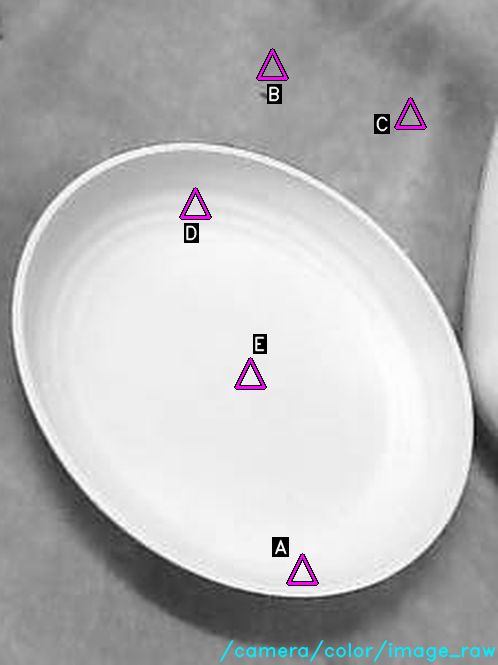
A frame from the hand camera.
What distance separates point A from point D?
166 mm
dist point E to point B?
186 mm
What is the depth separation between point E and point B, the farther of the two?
107 mm
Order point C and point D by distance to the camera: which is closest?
point D
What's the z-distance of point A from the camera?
364 mm
